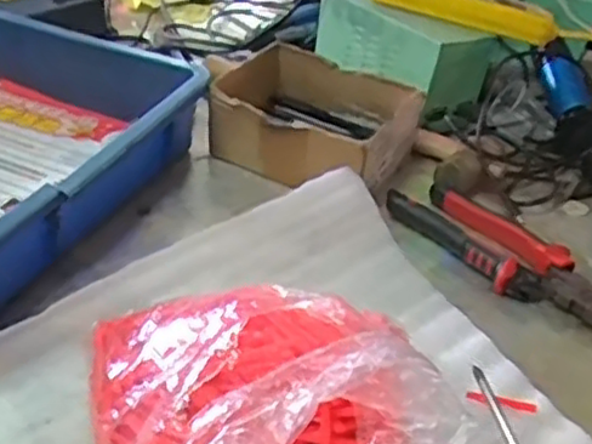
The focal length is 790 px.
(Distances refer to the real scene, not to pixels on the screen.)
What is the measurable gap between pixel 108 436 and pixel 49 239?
0.591 feet

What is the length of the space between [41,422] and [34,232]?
142 mm

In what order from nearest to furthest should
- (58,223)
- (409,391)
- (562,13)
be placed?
(409,391), (58,223), (562,13)

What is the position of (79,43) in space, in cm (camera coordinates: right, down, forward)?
(-20.3, -16.7, 73.7)

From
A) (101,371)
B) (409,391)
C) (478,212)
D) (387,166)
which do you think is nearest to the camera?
(409,391)

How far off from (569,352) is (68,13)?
0.637m

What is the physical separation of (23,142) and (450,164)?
0.378 meters

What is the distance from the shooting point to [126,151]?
1.938 ft

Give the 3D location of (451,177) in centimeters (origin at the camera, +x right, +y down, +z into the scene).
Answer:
(13.2, -3.8, 66.7)

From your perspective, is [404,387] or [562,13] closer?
[404,387]

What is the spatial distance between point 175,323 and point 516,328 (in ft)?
0.854

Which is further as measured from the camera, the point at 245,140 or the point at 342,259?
the point at 245,140

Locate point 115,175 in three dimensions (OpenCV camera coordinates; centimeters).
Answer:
(-13.5, -3.5, 59.0)

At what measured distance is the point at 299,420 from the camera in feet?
1.186

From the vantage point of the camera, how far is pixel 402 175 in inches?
29.19

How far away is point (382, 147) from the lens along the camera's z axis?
72.5 cm

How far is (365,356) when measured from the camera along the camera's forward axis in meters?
0.380

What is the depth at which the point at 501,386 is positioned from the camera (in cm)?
51.2

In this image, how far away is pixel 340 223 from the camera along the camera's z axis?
1.989 ft

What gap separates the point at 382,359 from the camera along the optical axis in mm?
382

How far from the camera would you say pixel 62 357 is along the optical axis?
493mm

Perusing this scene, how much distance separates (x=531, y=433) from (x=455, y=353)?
0.251 feet

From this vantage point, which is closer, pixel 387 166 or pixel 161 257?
pixel 161 257
